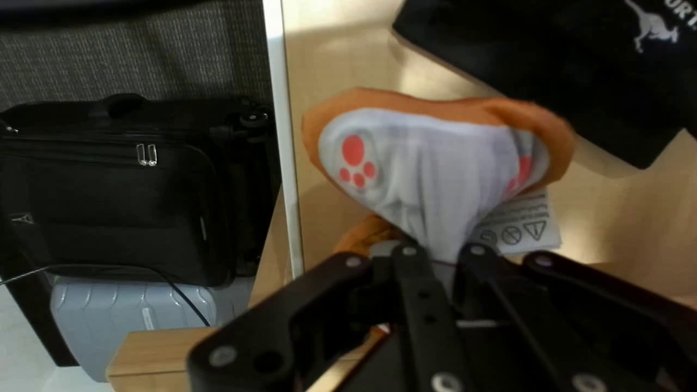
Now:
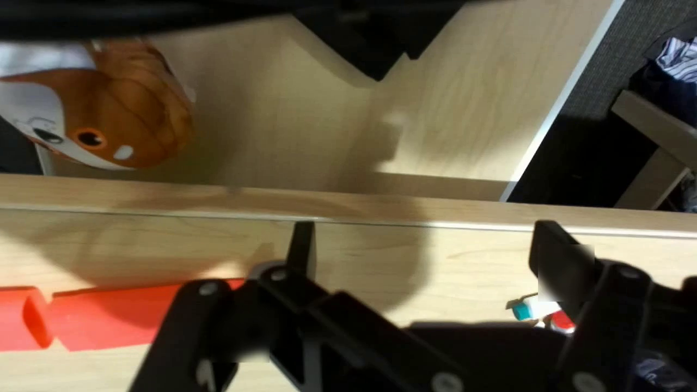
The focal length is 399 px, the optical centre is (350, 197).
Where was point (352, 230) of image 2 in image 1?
hidden
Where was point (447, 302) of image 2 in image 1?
out of view
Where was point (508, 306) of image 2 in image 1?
out of view
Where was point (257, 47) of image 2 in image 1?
hidden
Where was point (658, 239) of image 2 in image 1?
out of view
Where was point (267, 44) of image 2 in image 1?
hidden
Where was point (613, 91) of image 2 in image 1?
out of view
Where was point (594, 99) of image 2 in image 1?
out of view
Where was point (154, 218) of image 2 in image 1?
hidden
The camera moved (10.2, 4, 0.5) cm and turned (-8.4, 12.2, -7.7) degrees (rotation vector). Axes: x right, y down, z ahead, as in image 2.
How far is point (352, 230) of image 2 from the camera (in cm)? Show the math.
Match in image 1: hidden, so can't triangulate
Depth ≈ 23.2 cm
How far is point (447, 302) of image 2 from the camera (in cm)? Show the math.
Match in image 1: out of view, so can't triangulate
Depth ≈ 29.2 cm
